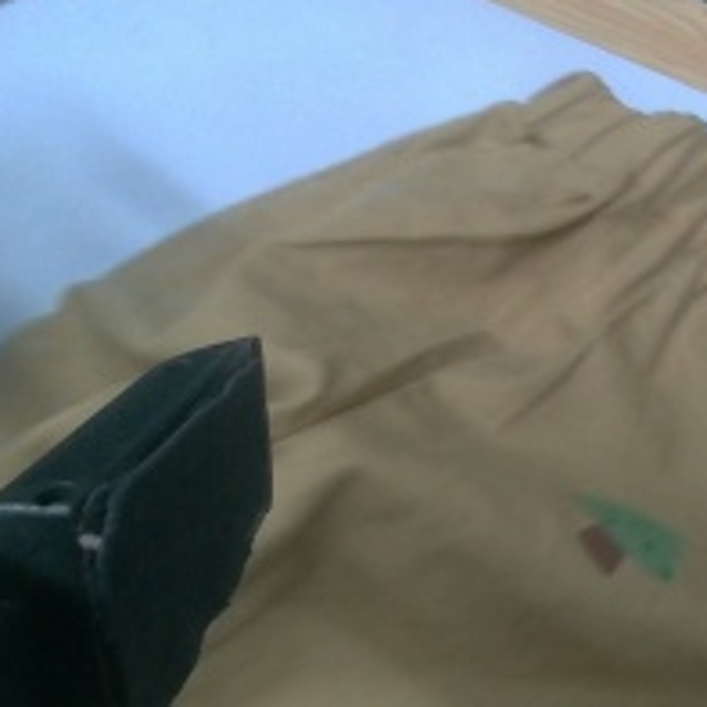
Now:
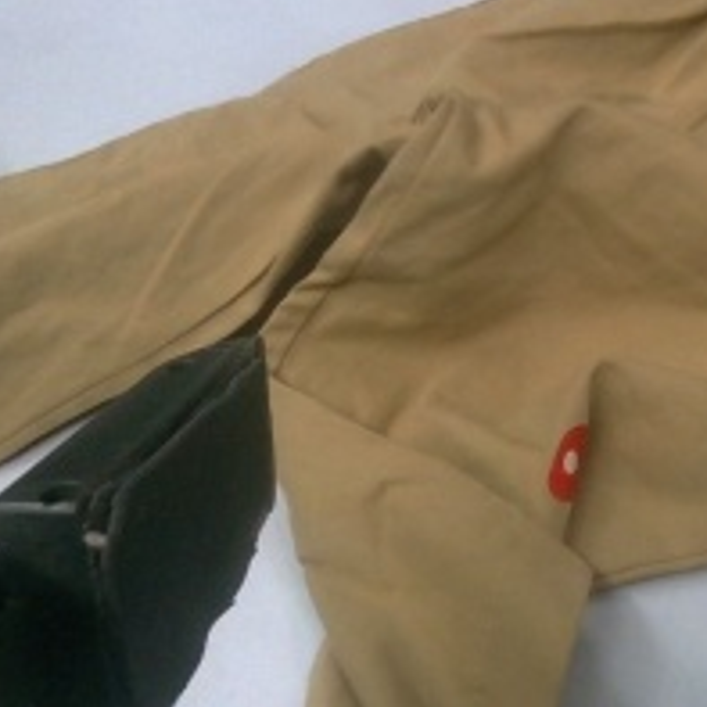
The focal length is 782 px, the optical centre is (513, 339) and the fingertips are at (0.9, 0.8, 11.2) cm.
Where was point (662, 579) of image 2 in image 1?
out of view
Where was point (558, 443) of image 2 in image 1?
out of view
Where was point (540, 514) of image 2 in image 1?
out of view
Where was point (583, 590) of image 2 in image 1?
out of view
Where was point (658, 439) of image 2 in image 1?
out of view
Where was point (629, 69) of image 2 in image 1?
[463, 286]
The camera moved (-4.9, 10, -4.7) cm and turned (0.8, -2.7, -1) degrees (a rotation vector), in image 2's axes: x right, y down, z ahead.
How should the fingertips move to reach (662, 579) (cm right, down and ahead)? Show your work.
In image 1: out of view, so can't triangulate
Estimated depth ≈ 19.3 cm
Right of the camera = (x - centre x) · depth / focal length = (662 - 513) · 19.3 / 782 = 3.7 cm
Down from the camera = (y - centre y) · depth / focal length = (579 - 339) · 19.3 / 782 = 5.9 cm
From the fingertips = (right, down, depth) - fingertips = (3.7, 5.9, 19.3) - (0.9, 0.8, 11.2) = (2.8, 5.1, 8.1) cm
If I closed now, would that point be between the fingertips? no
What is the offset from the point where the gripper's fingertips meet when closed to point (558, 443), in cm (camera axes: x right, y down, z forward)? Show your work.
In image 1: out of view, so can't triangulate
Estimated depth ≈ 19.8 cm
Right of the camera = (x - centre x) · depth / focal length = (558 - 513) · 19.8 / 782 = 1.1 cm
Down from the camera = (y - centre y) · depth / focal length = (443 - 339) · 19.8 / 782 = 2.6 cm
From the fingertips = (right, down, depth) - fingertips = (1.1, 2.6, 19.8) - (0.9, 0.8, 11.2) = (0.2, 1.8, 8.6) cm
If I closed now, would that point be between the fingertips? no
